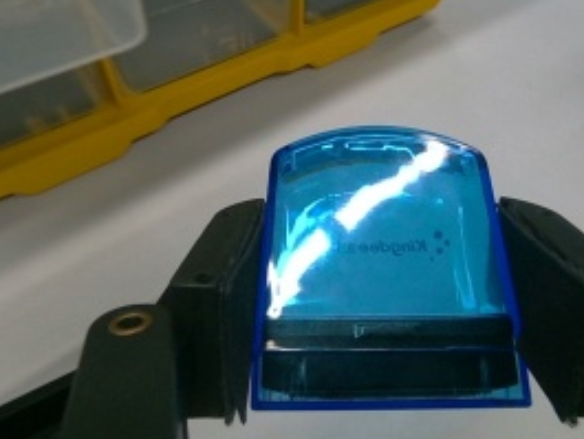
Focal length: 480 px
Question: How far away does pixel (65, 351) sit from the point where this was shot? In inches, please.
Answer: Roughly 8.5 inches.

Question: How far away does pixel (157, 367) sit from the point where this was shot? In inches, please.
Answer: Roughly 2.4 inches.

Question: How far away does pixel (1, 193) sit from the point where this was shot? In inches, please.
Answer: Roughly 9.7 inches.

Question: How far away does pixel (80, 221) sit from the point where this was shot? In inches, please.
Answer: Roughly 10.0 inches.

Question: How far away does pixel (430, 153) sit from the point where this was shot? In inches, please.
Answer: Roughly 3.7 inches.

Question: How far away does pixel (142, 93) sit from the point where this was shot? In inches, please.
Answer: Roughly 10.7 inches.

